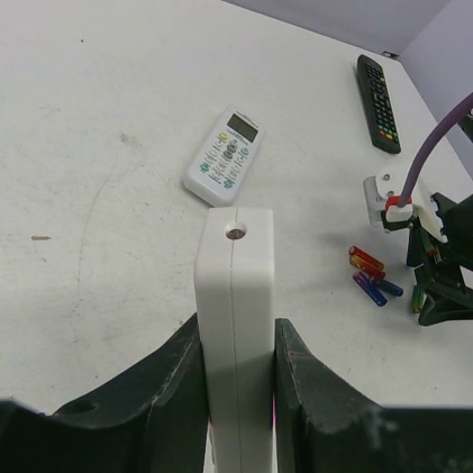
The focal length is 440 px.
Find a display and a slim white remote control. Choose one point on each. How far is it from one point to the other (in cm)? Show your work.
Display: pixel (242, 127), depth ≈ 44.4 cm
Slim white remote control: pixel (235, 281), depth ≈ 10.2 cm
Difference in the image plane ≈ 15.0 cm
Depth difference = 44.4 − 10.2 = 34.2 cm
Total distance = √(difference in the image plane² + depth difference²) = √(15.0² + 34.2²) = 37.3 cm
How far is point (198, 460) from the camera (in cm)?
11.5
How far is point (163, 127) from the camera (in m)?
0.415
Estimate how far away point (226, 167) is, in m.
0.403
